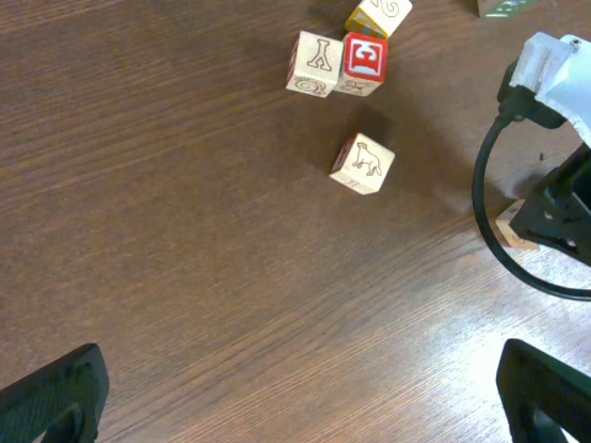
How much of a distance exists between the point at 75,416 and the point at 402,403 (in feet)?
0.886

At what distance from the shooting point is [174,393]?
0.880ft

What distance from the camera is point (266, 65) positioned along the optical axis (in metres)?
0.286

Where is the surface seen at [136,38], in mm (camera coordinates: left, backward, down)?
(107, -269, -123)

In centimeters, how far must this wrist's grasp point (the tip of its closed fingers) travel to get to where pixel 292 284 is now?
19.2

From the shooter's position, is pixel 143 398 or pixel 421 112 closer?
pixel 143 398

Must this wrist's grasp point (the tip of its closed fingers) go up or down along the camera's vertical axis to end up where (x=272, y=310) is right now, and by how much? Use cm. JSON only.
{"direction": "down", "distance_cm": 2.9}

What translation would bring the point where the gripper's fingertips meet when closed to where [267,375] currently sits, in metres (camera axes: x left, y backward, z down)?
(0.021, -0.186, 0.075)

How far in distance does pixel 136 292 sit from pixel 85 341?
4.3 centimetres

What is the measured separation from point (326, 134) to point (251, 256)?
0.104m

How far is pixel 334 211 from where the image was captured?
294 mm

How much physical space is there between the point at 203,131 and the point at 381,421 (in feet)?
0.817

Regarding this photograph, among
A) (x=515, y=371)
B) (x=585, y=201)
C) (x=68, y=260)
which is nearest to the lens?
(x=515, y=371)

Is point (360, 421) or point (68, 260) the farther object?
point (360, 421)

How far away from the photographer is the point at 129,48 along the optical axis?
268 millimetres

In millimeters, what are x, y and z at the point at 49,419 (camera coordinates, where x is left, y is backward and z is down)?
(47, -76, 37)

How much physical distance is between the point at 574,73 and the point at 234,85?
0.672 ft

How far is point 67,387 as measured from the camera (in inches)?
3.19

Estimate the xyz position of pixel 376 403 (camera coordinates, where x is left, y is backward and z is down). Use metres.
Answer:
(-0.061, -0.297, 0.136)

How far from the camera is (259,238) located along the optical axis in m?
0.282

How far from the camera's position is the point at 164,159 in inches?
10.67

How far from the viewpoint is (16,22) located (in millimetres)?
255

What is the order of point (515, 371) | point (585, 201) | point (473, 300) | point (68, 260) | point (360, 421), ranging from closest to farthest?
point (515, 371) → point (585, 201) → point (68, 260) → point (360, 421) → point (473, 300)

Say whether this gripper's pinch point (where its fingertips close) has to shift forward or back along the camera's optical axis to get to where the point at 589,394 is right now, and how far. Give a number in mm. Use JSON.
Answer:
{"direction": "back", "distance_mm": 29}

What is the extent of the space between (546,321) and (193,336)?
28.6 centimetres

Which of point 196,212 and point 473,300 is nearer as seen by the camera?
point 196,212

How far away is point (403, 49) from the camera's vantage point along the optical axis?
0.308 m
